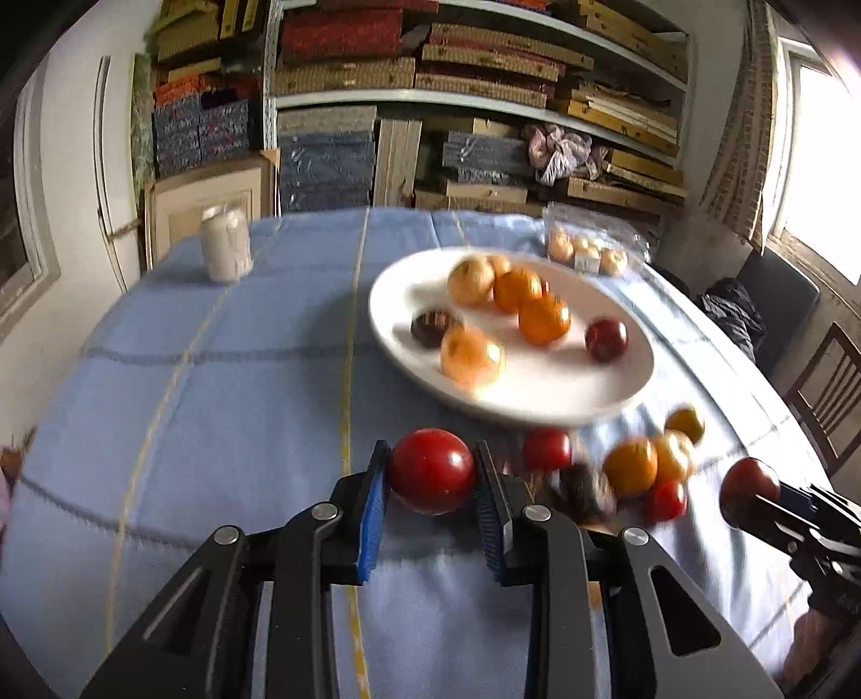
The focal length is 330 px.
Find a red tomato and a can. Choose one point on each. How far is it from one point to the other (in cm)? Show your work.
Red tomato: pixel (431, 469), depth ≈ 9.9 cm
Can: pixel (225, 243), depth ≈ 31.5 cm
Gap in the image plane ≈ 30.0 cm
Depth gap = 31.5 − 9.9 = 21.6 cm
Total distance = √(gap in the image plane² + depth gap²) = √(30.0² + 21.6²) = 37.0 cm
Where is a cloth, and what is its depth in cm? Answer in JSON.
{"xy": [204, 408], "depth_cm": 20.4}
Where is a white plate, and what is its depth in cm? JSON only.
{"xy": [542, 386], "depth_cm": 24.4}
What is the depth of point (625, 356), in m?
0.267
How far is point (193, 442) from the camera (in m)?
0.182
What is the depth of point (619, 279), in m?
0.454
